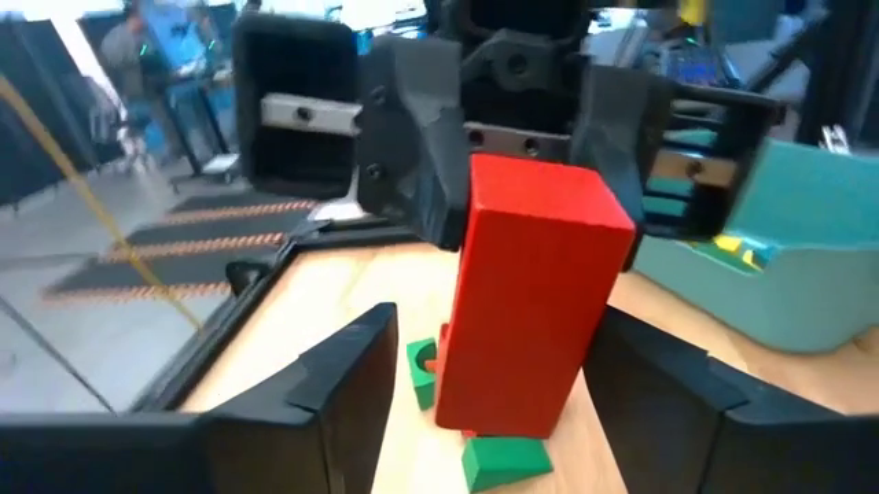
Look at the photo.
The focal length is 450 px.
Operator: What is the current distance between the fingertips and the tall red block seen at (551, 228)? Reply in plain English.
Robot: Right now, the tall red block seen at (551, 228) is 3.7 cm from the gripper tips.
